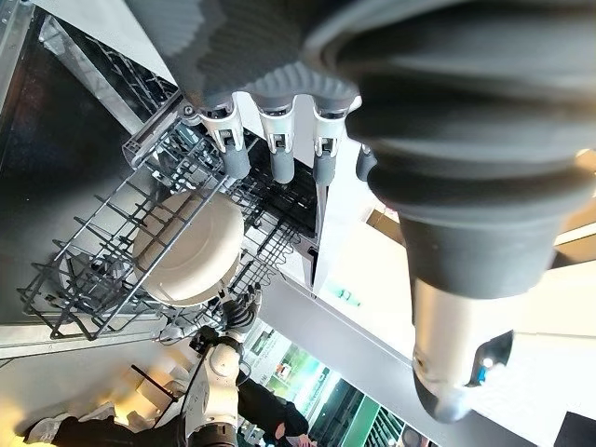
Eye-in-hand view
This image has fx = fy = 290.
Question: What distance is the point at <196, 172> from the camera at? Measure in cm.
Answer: I'd estimate 45.1 cm.

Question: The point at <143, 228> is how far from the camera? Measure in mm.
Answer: Estimated at 405 mm.

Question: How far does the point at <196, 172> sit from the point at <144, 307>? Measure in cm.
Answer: Best guess: 29.7 cm.

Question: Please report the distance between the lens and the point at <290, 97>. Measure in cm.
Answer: Estimated at 10.8 cm.

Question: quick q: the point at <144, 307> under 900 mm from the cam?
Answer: Yes

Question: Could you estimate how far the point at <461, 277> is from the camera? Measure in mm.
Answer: Roughly 76 mm.

